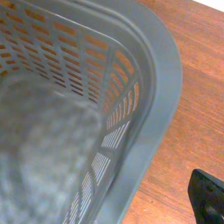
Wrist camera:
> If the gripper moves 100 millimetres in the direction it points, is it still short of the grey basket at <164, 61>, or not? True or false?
False.
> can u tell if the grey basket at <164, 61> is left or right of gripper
Right for the grey basket at <164, 61>.
